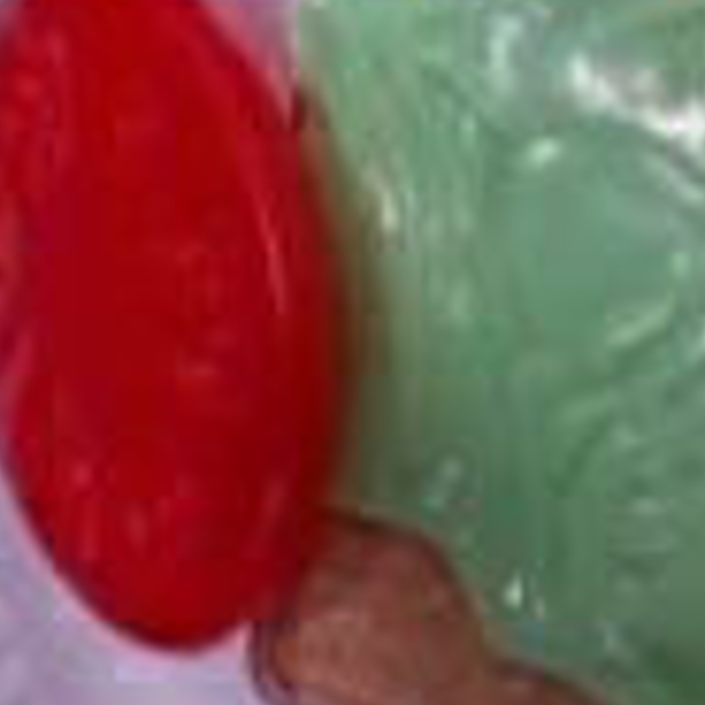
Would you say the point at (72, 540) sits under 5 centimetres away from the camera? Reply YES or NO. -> NO
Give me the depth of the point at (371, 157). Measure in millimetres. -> Approximately 98 millimetres.
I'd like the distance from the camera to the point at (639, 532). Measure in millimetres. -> Around 87 millimetres.
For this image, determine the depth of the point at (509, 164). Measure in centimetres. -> About 9.0 centimetres.
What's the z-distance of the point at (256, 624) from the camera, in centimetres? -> I'd estimate 11.5 centimetres.
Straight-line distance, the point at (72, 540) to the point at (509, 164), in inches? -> Roughly 2.5 inches in a straight line.
